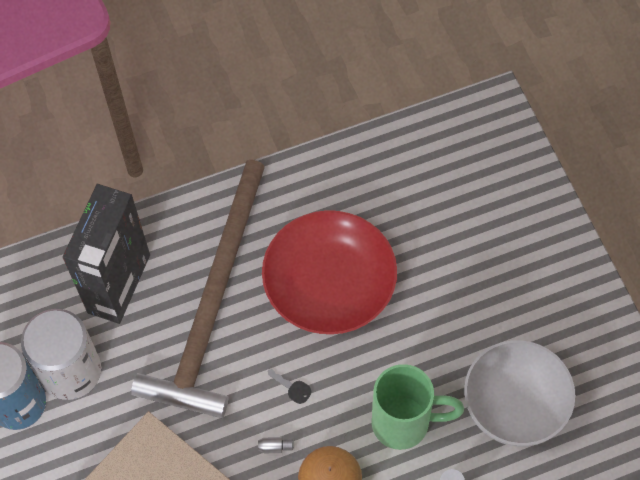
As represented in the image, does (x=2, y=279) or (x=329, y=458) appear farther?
(x=2, y=279)

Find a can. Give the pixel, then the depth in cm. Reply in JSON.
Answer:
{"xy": [61, 354], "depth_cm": 153.4}

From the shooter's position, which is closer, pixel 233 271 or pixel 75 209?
pixel 233 271

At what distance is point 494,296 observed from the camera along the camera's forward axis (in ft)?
5.50

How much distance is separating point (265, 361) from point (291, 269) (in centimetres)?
12.1

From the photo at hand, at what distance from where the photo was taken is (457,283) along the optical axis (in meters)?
1.68

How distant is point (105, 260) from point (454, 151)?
48.7 centimetres

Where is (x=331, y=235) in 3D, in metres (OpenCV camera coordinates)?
(0.014, -0.006, 1.702)

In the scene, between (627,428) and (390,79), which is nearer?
(627,428)

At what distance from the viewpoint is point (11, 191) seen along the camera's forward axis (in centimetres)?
244.4

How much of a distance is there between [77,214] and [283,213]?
0.79m

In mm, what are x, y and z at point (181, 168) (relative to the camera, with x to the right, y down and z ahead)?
(-246, -127, 2458)

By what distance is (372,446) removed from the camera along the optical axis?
1.60 meters

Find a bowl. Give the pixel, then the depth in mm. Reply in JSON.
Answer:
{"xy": [329, 272], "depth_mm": 1687}

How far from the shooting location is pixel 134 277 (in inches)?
65.56

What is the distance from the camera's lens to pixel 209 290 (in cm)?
165.6

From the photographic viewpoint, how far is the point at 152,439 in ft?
5.10

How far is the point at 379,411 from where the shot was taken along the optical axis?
4.955 feet

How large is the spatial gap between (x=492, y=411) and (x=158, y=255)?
0.45 meters
